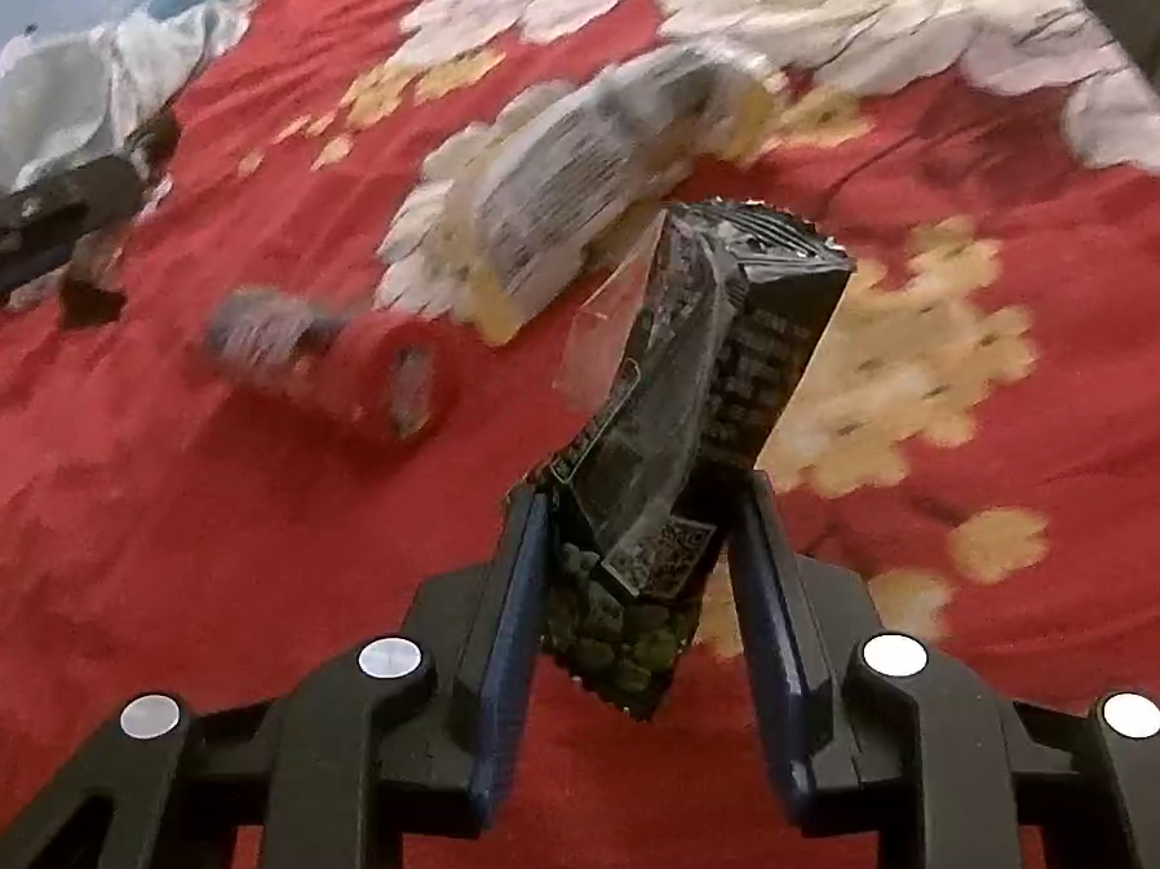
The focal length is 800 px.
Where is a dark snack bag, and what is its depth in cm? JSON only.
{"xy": [742, 283], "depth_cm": 10.5}
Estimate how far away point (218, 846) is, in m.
0.061
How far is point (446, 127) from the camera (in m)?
0.300
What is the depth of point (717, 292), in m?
0.108
